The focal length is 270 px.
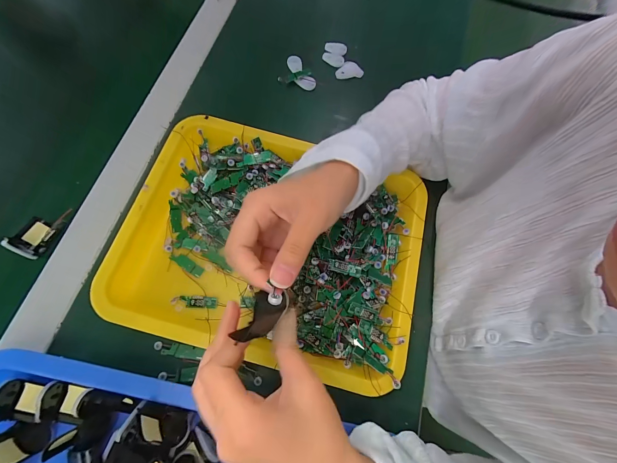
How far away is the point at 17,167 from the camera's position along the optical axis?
1634 mm

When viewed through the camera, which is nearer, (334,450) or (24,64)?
(334,450)

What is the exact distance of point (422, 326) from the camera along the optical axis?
1.003 feet

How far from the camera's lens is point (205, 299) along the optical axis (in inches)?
11.84

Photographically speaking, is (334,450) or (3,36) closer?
(334,450)

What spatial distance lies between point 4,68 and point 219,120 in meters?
1.78

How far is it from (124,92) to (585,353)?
2.07 meters

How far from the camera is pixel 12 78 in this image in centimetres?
133.0

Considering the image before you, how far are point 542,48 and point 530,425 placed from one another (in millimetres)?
287

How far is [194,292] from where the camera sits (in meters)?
0.31

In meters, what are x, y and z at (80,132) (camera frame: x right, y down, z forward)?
(-1.418, -0.619, 1.659)

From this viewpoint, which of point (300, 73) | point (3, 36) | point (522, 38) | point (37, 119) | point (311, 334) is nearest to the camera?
point (311, 334)

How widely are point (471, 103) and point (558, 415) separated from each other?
25.1cm

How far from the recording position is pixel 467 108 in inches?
9.70

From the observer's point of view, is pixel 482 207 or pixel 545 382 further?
pixel 482 207

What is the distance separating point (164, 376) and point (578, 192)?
15.53 inches

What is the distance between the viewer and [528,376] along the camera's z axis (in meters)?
0.20

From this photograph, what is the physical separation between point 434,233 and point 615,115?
0.587ft

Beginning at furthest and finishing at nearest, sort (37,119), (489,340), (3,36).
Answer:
(37,119), (3,36), (489,340)

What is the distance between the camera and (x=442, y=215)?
0.33 metres

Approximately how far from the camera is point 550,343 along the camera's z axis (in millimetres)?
190

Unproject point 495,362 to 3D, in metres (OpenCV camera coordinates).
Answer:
(0.158, 0.110, 0.224)

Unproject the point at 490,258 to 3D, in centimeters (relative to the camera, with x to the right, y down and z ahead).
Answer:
(16.8, 2.5, 24.6)
